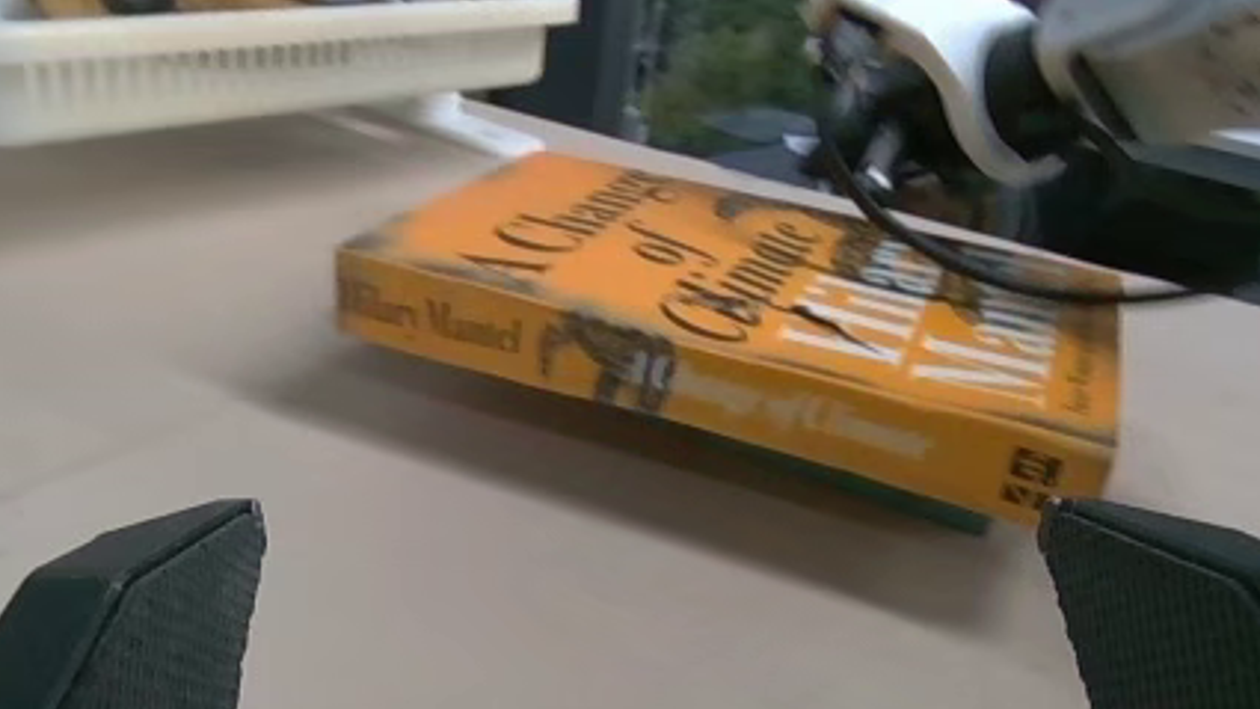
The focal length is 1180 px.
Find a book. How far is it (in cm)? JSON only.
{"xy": [766, 321], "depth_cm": 36.3}
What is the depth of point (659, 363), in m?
0.35
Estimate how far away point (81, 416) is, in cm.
38.8
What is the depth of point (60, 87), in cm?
46.3
